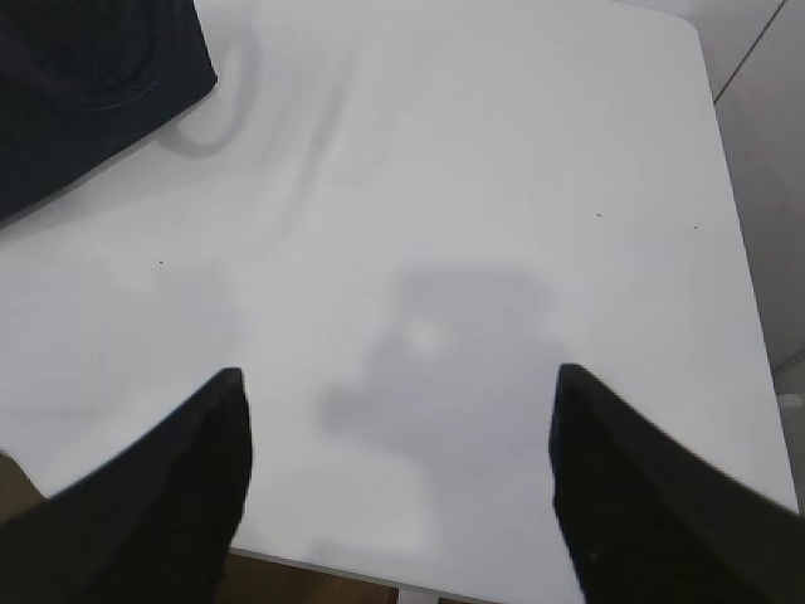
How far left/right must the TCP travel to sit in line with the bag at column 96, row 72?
left 16.2 cm
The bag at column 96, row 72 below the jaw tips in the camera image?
nope
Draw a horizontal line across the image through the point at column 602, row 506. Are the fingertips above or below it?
above
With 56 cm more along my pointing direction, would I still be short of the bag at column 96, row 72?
nope
